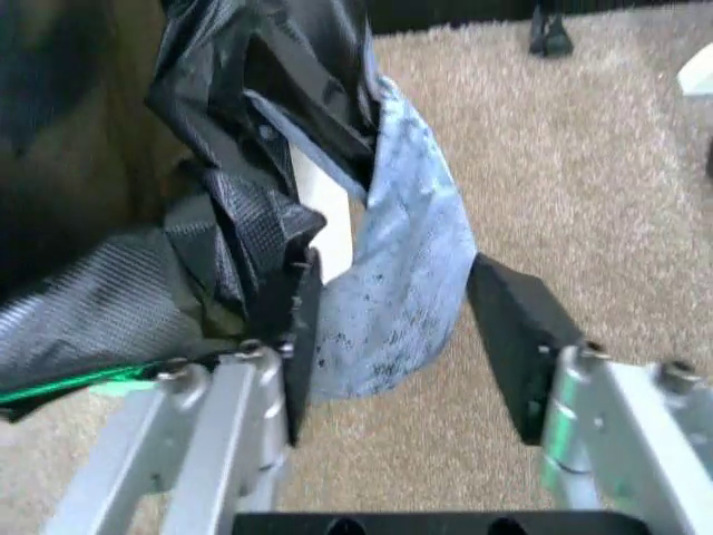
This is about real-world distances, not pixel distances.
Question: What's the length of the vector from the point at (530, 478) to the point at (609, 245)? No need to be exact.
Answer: about 202 mm

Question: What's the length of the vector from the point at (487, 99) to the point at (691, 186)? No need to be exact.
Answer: about 225 mm

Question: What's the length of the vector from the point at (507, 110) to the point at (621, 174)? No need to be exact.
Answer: about 135 mm

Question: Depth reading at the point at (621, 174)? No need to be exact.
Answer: about 398 mm

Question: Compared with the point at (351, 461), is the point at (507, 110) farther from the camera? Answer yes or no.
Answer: yes

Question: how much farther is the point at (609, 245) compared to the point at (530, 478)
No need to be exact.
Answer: about 66 mm

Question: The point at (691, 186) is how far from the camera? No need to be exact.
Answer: about 380 mm

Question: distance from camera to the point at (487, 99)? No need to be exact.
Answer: about 455 mm

